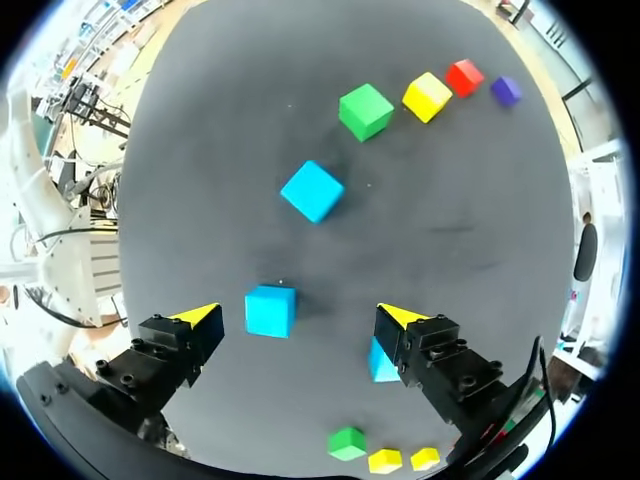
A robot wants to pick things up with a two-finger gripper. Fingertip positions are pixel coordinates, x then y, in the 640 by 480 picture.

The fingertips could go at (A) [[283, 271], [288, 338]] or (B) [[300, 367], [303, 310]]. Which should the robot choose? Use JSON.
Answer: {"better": "A", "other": "finger_hits_object"}

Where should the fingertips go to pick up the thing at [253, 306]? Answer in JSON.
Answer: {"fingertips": [[244, 302], [309, 309]]}

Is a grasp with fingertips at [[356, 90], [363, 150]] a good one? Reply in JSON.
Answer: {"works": true}

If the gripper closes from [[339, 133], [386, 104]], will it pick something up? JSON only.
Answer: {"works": true}

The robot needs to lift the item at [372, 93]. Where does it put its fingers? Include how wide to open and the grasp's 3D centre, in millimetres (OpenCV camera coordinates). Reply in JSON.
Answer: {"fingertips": [[335, 138], [395, 106]], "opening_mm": 63, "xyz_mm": [48, -90, 147]}

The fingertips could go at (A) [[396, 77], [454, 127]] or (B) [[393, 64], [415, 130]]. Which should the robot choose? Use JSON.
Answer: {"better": "A", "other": "slips"}

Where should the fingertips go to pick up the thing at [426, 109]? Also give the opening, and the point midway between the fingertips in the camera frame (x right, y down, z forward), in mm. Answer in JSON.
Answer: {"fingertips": [[403, 82], [447, 121]], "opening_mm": 53, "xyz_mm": [107, -119, 140]}

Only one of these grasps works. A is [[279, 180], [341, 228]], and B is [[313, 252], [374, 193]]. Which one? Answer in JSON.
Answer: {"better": "A", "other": "slips"}

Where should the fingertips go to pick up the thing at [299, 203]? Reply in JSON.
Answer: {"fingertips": [[289, 173], [342, 221]]}

